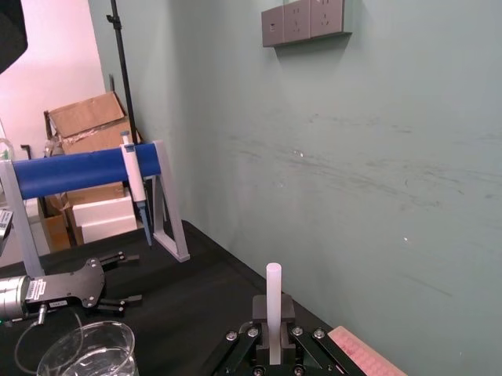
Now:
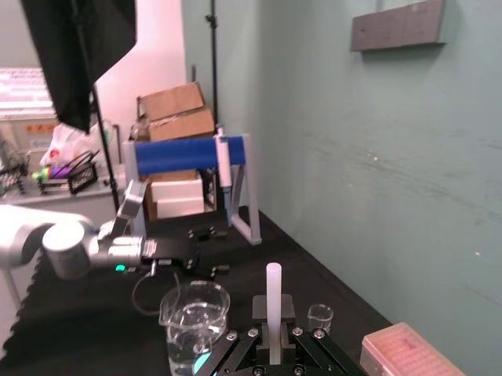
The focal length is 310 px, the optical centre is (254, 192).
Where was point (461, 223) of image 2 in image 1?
[388, 211]
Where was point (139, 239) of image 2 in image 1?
[19, 281]
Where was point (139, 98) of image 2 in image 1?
[46, 112]
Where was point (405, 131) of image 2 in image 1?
[326, 125]
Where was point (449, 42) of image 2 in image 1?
[355, 32]
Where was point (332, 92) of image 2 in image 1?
[251, 91]
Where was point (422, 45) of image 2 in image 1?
[330, 36]
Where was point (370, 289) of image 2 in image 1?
[313, 289]
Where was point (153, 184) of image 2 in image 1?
[74, 207]
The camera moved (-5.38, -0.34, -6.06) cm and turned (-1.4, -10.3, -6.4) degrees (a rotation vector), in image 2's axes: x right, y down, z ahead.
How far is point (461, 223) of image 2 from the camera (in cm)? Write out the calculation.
Match in image 1: (388, 211)
Lens distortion: small
Corrected for the turn = (388, 211) rotated by (1.4, 10.3, 6.4) degrees = (457, 225)
Parallax in x = 457 - 461 = -4 px, too small to triangulate
Depth by eye ≈ 68.9 cm
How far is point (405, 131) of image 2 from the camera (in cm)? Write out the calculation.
Match in image 1: (326, 125)
Lens distortion: small
Corrected for the turn = (326, 125) rotated by (1.4, 10.3, 6.4) degrees = (397, 125)
Parallax in x = 397 - 405 = -8 px, too small to triangulate
Depth by eye ≈ 78.5 cm
